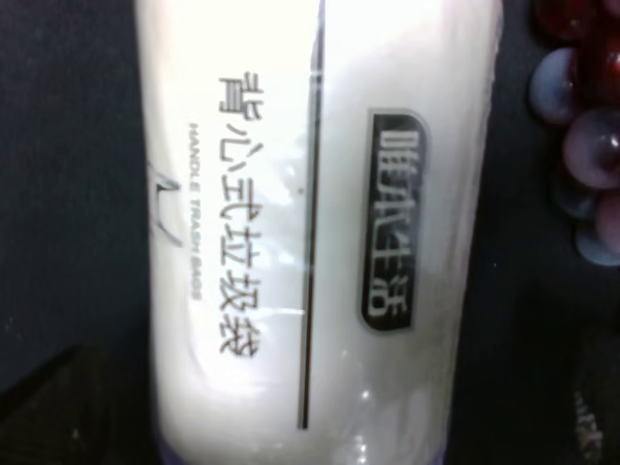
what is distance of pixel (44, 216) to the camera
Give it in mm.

145 mm

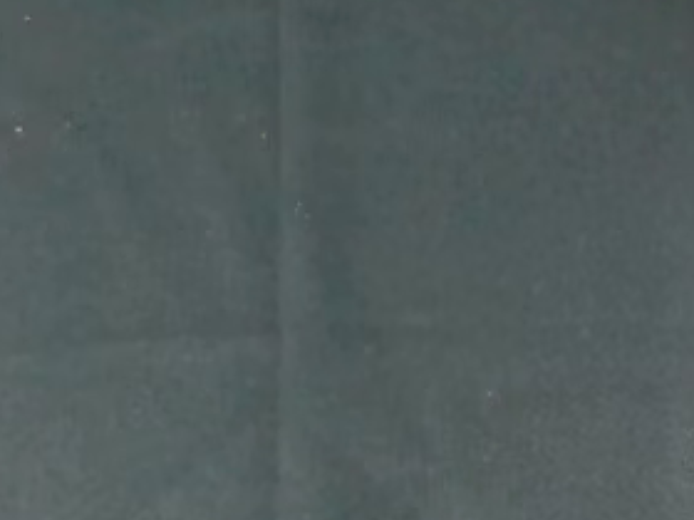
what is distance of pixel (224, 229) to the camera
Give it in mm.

424 mm

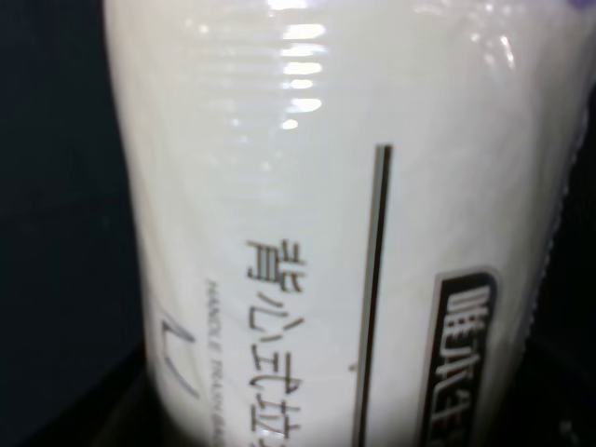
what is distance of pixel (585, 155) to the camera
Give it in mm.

282 mm

